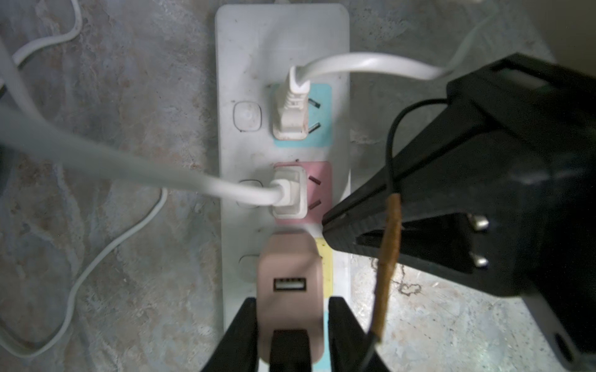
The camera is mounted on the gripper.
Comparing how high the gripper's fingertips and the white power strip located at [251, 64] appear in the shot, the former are lower.
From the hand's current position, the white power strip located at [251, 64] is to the left.
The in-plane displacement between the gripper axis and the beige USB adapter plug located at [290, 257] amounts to 0 cm to the left and 3 cm up.
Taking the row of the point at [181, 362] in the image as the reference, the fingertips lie above it.
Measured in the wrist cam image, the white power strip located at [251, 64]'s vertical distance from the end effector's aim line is 9 cm up.
